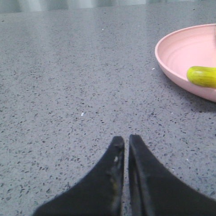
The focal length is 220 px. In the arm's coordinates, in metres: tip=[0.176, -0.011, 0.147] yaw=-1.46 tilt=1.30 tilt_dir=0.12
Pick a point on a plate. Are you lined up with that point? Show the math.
Plate: at (183, 54)
Spot straight below the gripper: (124, 203)
Offset right in the picture ≈ 0.082 m
Offset up in the picture ≈ 0.213 m
Picture right, in the arm's axes = (cos(yaw), sin(yaw)) = (cos(-1.46), sin(-1.46)) = (0.111, -0.994)
Picture up, in the arm's axes = (-sin(yaw), cos(yaw)) = (0.994, 0.111)
Move = offset right * picture right + offset up * picture up = 0.082 * (0.111, -0.994) + 0.213 * (0.994, 0.111) = (0.221, -0.058) m
Target = tip + move = (0.176, -0.011) + (0.221, -0.058) = (0.397, -0.069) m
Length of the move = sqrt(0.221^2 + (-0.058)^2) = 0.228 m
Lined up (within 0.02 m)? 0.228 >= 0.02, so no
